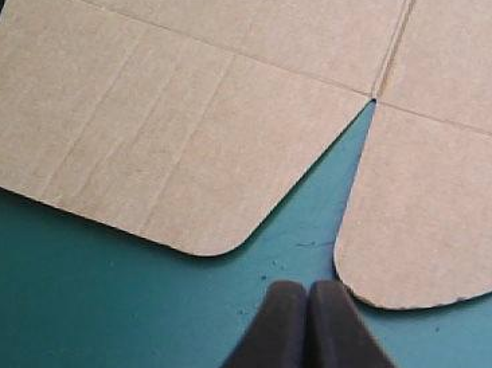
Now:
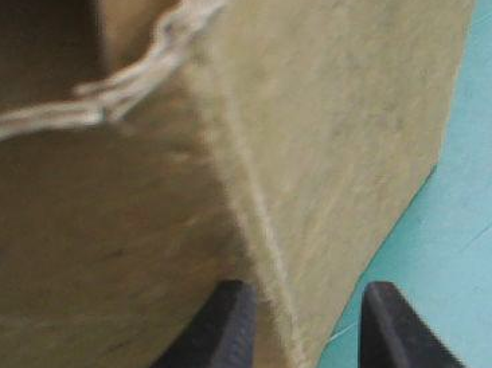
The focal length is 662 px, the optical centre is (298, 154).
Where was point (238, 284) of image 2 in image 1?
on the gripper
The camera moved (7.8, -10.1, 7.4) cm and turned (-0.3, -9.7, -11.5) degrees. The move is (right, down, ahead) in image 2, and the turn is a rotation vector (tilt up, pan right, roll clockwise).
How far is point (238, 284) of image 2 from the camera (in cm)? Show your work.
Match in image 1: it moves with the camera, so can't triangulate
Depth by eye ≈ 11.5 cm
